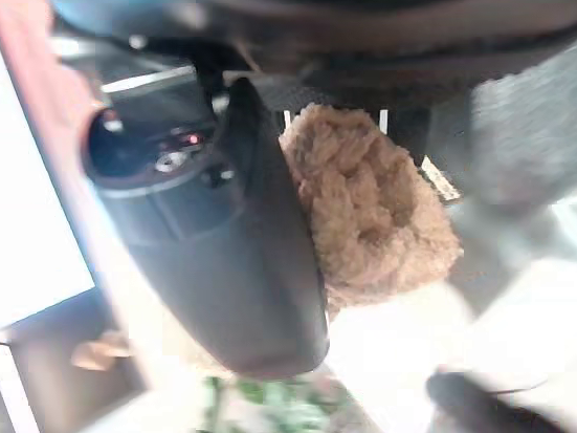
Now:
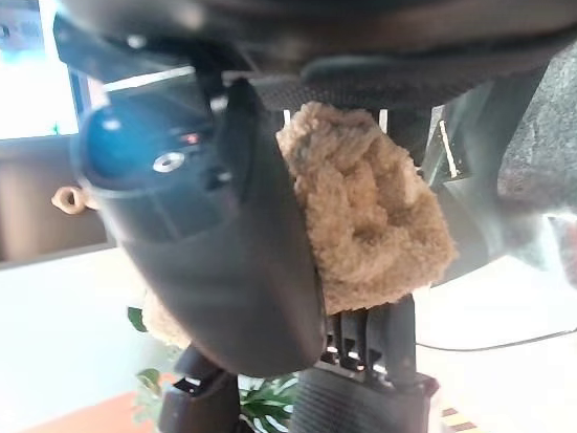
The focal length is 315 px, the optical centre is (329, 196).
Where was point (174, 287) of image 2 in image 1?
on the gripper
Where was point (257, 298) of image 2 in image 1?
on the gripper
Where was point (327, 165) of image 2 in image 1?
moved
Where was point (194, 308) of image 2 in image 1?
on the gripper
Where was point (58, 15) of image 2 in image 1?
on the gripper
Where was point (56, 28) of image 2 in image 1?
on the gripper
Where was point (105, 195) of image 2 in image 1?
on the gripper
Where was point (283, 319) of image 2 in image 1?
on the gripper
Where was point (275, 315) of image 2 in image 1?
on the gripper
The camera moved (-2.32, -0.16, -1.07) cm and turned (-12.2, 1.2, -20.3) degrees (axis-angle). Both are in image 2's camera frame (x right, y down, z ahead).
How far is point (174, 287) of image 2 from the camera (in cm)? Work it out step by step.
Match in image 1: it moves with the camera, so can't triangulate
Depth by eye ≈ 6.6 cm
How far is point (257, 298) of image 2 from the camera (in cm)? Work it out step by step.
Match in image 1: it moves with the camera, so can't triangulate
Depth by eye ≈ 7.3 cm
